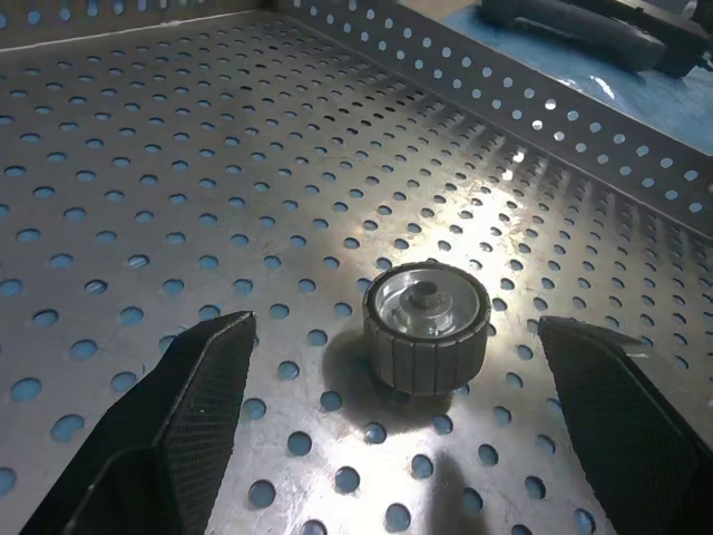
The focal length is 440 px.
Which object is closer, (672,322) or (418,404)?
(418,404)

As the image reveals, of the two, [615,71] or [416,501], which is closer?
[416,501]

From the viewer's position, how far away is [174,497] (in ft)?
0.20

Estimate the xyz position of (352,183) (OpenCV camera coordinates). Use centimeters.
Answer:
(-0.2, -4.1, 19.9)

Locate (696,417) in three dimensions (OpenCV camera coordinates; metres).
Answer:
(0.049, 0.021, 0.063)

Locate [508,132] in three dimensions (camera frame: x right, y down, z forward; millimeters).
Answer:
(96, -90, 278)

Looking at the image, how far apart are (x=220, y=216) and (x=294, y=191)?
3.5 centimetres

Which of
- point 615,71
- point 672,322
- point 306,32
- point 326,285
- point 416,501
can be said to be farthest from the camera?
point 615,71

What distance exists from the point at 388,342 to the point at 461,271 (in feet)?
0.11

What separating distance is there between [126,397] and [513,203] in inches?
7.84

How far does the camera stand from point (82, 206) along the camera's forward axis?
0.499 ft

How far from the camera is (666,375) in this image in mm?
70

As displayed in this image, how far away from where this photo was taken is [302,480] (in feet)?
0.36

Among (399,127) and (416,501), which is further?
(399,127)

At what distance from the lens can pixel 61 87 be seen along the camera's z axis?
196 mm

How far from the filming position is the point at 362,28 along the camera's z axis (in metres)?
0.30

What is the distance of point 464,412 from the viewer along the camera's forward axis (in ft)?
0.44

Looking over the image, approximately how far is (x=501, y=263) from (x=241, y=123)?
13.8 cm

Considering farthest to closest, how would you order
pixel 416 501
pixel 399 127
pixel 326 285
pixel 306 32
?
1. pixel 306 32
2. pixel 399 127
3. pixel 326 285
4. pixel 416 501

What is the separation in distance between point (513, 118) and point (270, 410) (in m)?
0.24

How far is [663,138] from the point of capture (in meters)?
0.25

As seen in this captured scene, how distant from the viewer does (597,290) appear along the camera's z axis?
0.619 ft

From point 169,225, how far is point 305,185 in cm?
6.0
